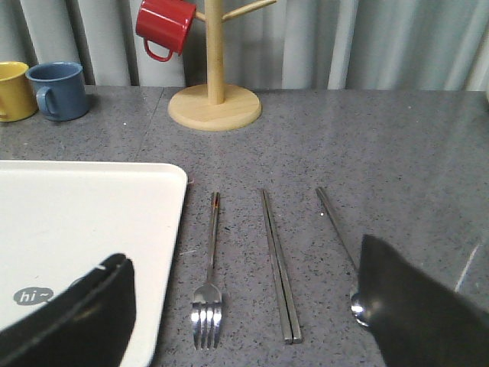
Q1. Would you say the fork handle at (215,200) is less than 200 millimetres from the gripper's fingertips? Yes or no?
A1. no

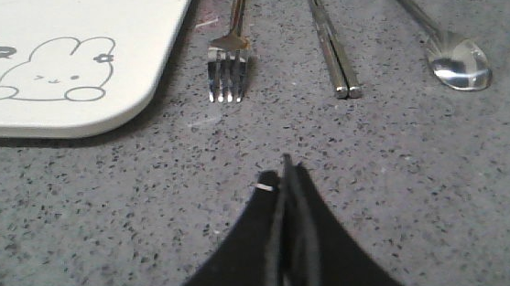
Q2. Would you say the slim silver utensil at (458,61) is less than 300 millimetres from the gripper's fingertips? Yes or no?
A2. yes

